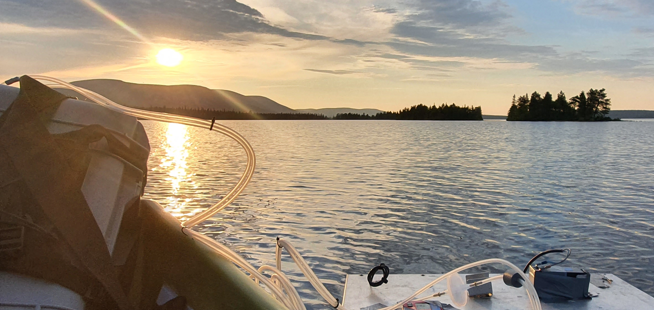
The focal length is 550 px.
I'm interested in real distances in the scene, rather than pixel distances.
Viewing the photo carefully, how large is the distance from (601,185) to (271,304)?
15.1 m

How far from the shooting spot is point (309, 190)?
13535 mm

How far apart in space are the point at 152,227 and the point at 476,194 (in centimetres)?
1087

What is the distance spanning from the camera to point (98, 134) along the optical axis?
268 cm

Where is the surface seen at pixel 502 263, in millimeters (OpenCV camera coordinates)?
(910, 560, 2716)

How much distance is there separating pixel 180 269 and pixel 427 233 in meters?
6.57

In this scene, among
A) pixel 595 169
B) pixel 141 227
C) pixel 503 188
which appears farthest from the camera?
pixel 595 169

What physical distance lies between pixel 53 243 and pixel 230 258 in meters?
0.81

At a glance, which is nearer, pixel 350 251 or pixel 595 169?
pixel 350 251

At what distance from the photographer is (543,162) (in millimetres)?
22153

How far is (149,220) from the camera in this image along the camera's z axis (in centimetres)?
324

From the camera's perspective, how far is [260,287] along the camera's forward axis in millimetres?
2217

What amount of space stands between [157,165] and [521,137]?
3767 centimetres

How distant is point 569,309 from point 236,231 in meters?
6.71

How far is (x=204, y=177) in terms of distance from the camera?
16.4 meters

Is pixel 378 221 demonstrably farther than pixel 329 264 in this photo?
Yes

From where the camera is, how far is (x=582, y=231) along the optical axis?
8945 mm

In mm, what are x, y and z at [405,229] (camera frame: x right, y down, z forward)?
(1348, 1265, 9146)

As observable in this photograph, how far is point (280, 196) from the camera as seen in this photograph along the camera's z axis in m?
12.6

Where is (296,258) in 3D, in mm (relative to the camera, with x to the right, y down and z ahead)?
(-173, 641, 3410)

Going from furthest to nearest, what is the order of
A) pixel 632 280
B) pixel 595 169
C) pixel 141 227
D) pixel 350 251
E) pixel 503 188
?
pixel 595 169 → pixel 503 188 → pixel 350 251 → pixel 632 280 → pixel 141 227

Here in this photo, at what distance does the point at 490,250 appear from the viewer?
25.0 feet

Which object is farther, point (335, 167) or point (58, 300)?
point (335, 167)
